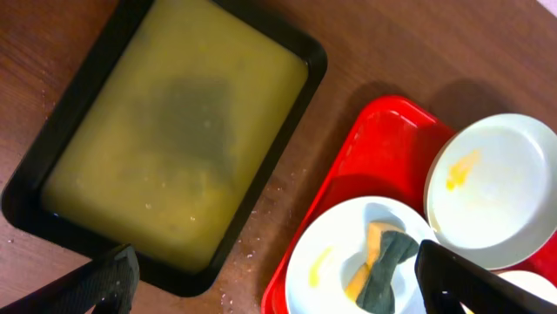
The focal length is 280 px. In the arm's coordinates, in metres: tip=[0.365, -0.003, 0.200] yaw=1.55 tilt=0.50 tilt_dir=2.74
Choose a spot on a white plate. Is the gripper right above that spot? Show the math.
White plate: at (335, 231)
Spot straight below the gripper: (239, 191)
Gap right in the image ≈ 0.107 m
Gap up in the image ≈ -0.047 m
Image right, in the arm's axes = (cos(yaw), sin(yaw)) = (cos(1.55), sin(1.55)) = (0.021, 1.000)
Image up, in the arm's axes = (-sin(yaw), cos(yaw)) = (-1.000, 0.021)
Move = gap right × image right + gap up × image up = 0.107 × (0.021, 1.000) + (-0.047) × (-1.000, 0.021) = (0.049, 0.106) m
Target = tip + move = (0.365, -0.003) + (0.049, 0.106) = (0.414, 0.103) m
Distance to move = √(0.049² + 0.106²) = 0.117 m
Lined up (within 0.02 m)? 0.117 ≥ 0.02, so no
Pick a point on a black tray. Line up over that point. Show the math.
Black tray: at (30, 218)
Spot straight below the gripper: (239, 191)
Gap right in the image ≈ -0.182 m
Gap up in the image ≈ -0.019 m
Image right, in the arm's axes = (cos(yaw), sin(yaw)) = (cos(1.55), sin(1.55)) = (0.021, 1.000)
Image up, in the arm's axes = (-sin(yaw), cos(yaw)) = (-1.000, 0.021)
Move = gap right × image right + gap up × image up = -0.182 × (0.021, 1.000) + (-0.019) × (-1.000, 0.021) = (0.015, -0.182) m
Target = tip + move = (0.365, -0.003) + (0.015, -0.182) = (0.380, -0.185) m
Distance to move = √(0.015² + (-0.182)²) = 0.183 m
Already lined up (within 0.02 m)? 0.183 ≥ 0.02, so no
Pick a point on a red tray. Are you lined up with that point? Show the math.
Red tray: at (397, 138)
Spot straight below the gripper: (239, 191)
Gap right in the image ≈ 0.185 m
Gap up in the image ≈ 0.060 m
Image right, in the arm's axes = (cos(yaw), sin(yaw)) = (cos(1.55), sin(1.55)) = (0.021, 1.000)
Image up, in the arm's axes = (-sin(yaw), cos(yaw)) = (-1.000, 0.021)
Move = gap right × image right + gap up × image up = 0.185 × (0.021, 1.000) + 0.060 × (-1.000, 0.021) = (-0.056, 0.186) m
Target = tip + move = (0.365, -0.003) + (-0.056, 0.186) = (0.309, 0.183) m
Distance to move = √((-0.056)² + 0.186²) = 0.194 m
Lined up (within 0.02 m)? 0.194 ≥ 0.02, so no
